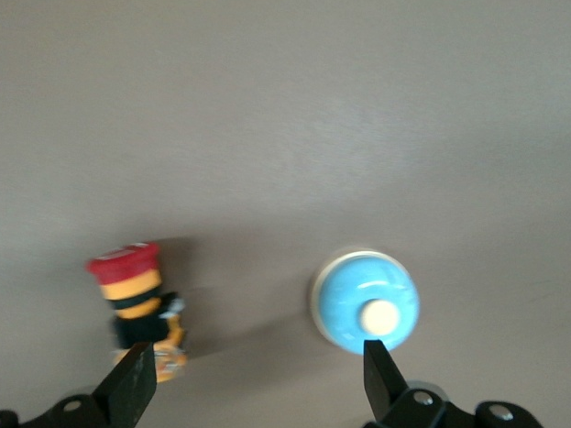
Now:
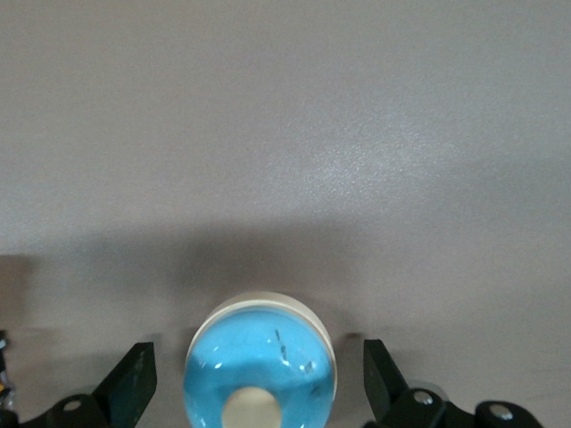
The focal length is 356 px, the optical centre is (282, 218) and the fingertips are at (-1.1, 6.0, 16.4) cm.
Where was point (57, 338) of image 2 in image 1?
[214, 294]
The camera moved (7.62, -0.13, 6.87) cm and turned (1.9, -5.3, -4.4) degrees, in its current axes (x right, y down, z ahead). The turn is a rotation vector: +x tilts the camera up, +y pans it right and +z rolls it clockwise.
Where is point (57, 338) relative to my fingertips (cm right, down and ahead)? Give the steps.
Same point in image 1: (214, 294)
Lens distortion: small
With the camera's turn undone = (214, 294) rotated by (-1.9, 5.3, 4.4) degrees = (241, 301)
Parallax in x = 241 - 57 = 184 px
Pixels from centre = 241 - 282 = -41 px
Depth = (focal length * move right - pixels from centre * move ahead) / parallax = (356 * 7.62 - (-41) * 6.87) / 184 = (2712.72 - (-281.67)) / 184 = 2994.39 / 184 = 16.3 cm
Right of the camera ~ -10.5 cm
Down from the camera ~ 5.5 cm
From the fingertips = (right, down, depth) - fingertips = (-10.5, 5.5, 16.3) - (-1.1, 6.0, 16.4) = (-9.4, -0.5, -0.1) cm
Between the fingers? no
